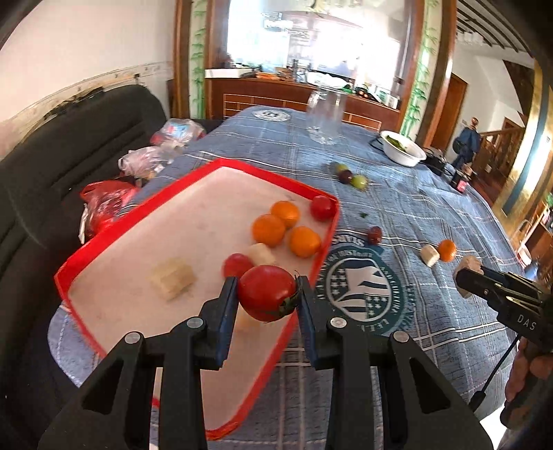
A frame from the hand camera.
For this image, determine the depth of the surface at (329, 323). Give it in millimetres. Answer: 76 millimetres
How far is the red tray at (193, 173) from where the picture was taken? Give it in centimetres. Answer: 28.5 centimetres
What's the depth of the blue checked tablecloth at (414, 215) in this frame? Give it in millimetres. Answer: 326 millimetres
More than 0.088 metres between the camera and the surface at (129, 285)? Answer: yes
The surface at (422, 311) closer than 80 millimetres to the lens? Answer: no
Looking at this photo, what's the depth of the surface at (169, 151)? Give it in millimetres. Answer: 825 millimetres
